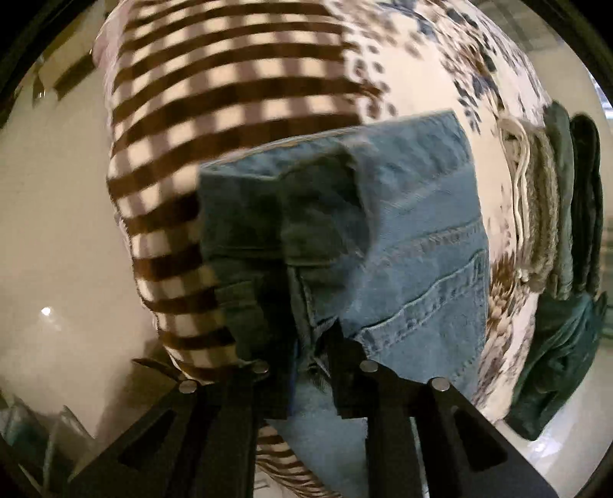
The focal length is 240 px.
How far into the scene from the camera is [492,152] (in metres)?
0.214

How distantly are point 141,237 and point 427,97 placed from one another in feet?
0.840

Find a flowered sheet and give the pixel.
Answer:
[441,68]

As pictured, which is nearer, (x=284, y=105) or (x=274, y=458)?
(x=284, y=105)

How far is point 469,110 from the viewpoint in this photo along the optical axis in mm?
188

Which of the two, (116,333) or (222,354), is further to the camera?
(116,333)

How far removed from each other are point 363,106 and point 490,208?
0.213m

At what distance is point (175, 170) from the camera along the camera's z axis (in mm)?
109

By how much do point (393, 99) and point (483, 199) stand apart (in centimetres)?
16.5

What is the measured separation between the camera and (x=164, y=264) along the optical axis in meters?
0.121

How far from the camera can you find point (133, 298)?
1.659 feet

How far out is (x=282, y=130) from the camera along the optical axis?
0.121 metres

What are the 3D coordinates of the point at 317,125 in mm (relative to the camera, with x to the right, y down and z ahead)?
(6, -81, 127)

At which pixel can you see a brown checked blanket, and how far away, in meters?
[230, 95], 0.106 meters

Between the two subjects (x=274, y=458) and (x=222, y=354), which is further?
(x=274, y=458)

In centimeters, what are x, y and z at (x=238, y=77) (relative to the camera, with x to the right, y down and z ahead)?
(-4.2, -10.7, 10.4)

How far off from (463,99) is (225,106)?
0.261 metres

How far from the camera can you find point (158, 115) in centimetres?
9.8

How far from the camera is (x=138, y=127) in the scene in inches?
3.80
